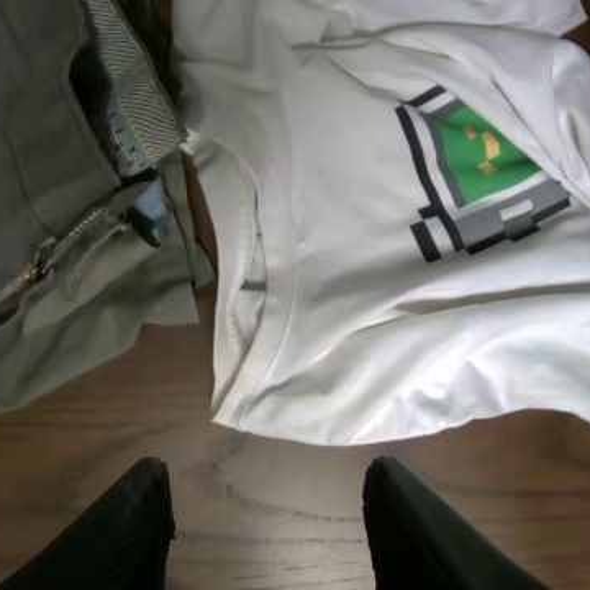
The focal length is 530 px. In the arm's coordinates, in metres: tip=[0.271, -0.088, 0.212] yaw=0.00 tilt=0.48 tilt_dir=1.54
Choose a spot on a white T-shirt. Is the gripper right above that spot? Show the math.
White T-shirt: at (446, 226)
Where the gripper would land: (260, 361)
Error right in the picture: about 0.109 m
Error up in the picture: about 0.080 m
Picture right, in the arm's axes = (cos(yaw), sin(yaw)) = (cos(0.00), sin(0.00)) = (1.000, 0.000)
Picture up, in the arm's axes = (-sin(yaw), cos(yaw)) = (0.000, 1.000)
Move = error right * picture right + error up * picture up = 0.109 * (1.000, 0.000) + 0.080 * (0.000, 1.000) = (0.109, 0.080) m
New position = tip + move = (0.271, -0.088) + (0.109, 0.080) = (0.380, -0.008) m
Distance to move = sqrt(0.109^2 + 0.080^2) = 0.135 m
Lined up (within 0.02 m)? 0.135 >= 0.02, so no
